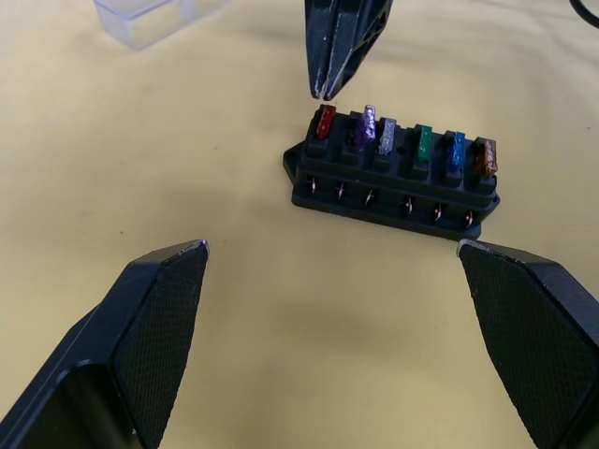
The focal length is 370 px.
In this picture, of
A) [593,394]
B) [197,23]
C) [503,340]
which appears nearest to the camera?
[593,394]

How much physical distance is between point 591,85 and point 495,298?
0.27 m

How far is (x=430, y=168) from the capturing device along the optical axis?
0.17 m

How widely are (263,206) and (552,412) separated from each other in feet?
0.50

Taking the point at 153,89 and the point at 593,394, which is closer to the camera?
the point at 593,394

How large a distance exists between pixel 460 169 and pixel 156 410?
155mm

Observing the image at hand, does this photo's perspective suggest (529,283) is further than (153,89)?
No

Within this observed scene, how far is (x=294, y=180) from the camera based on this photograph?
200 millimetres

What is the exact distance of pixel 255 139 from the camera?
22.1 centimetres

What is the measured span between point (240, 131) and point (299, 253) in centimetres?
9.1

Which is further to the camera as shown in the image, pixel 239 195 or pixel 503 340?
pixel 239 195

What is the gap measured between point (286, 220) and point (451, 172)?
3.26 inches

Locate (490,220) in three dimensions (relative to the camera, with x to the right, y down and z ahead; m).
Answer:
(0.103, -0.002, 0.196)

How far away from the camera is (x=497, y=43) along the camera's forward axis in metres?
0.29

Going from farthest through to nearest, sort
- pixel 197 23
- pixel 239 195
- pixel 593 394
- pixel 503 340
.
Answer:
pixel 197 23 > pixel 239 195 > pixel 503 340 > pixel 593 394

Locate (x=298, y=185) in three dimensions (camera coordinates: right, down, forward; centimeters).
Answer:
(0.0, -2.0, 19.0)

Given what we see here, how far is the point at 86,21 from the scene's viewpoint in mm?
293

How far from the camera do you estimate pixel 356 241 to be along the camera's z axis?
7.35 inches

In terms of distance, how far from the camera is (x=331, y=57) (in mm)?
144

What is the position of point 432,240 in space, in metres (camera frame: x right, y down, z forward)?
(0.069, 0.009, 0.188)

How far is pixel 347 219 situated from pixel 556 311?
0.437ft

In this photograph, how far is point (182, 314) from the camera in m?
0.08

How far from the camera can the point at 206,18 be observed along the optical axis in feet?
0.97
